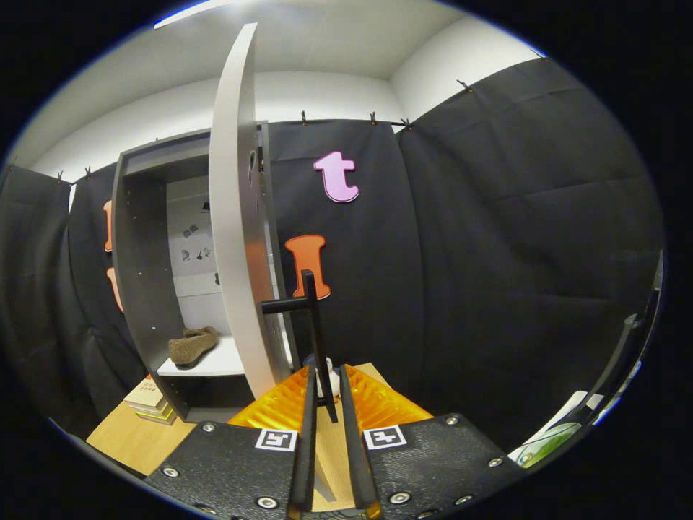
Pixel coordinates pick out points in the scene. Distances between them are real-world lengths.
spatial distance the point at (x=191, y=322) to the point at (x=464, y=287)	1071 millimeters
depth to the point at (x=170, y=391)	371 millimeters
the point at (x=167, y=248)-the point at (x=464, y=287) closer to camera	the point at (x=167, y=248)
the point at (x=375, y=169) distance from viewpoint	995 millimeters
